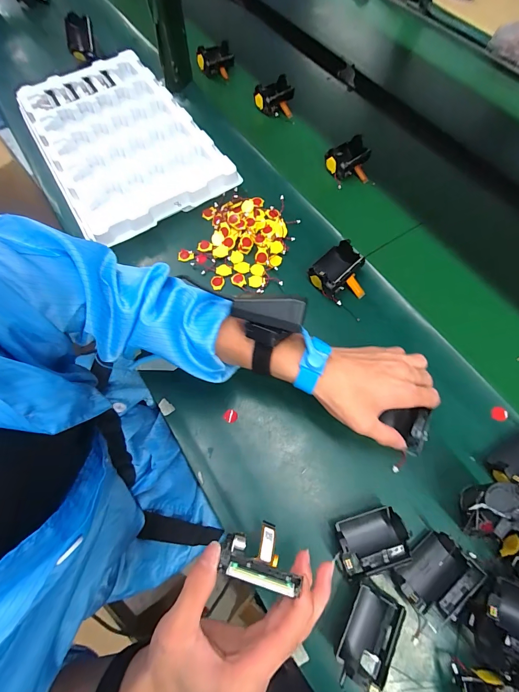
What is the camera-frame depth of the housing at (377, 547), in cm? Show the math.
Edge pixels: (337, 560), (408, 536)
Physical span across the line of sight ≈ 7.7 cm
Apparent span = √((408 − 337)² + (560 − 536)²) = 75 px
Focal length ≈ 320 px
Distance from the camera = focal length × physical span / apparent span = 320 × 7.7 / 75 = 32.9 cm
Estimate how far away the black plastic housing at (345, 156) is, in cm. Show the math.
Edge pixels: (360, 134), (360, 181)
Physical span across the line of sight ≈ 8.3 cm
Apparent span = 181 − 134 = 47 px
Distance from the camera = focal length × physical span / apparent span = 320 × 8.3 / 47 = 56.5 cm
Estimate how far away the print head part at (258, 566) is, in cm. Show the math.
Edge pixels: (225, 575), (297, 575)
Physical span across the line of sight ≈ 6.0 cm
Apparent span = 297 − 225 = 72 px
Distance from the camera = focal length × physical span / apparent span = 320 × 6.0 / 72 = 26.7 cm
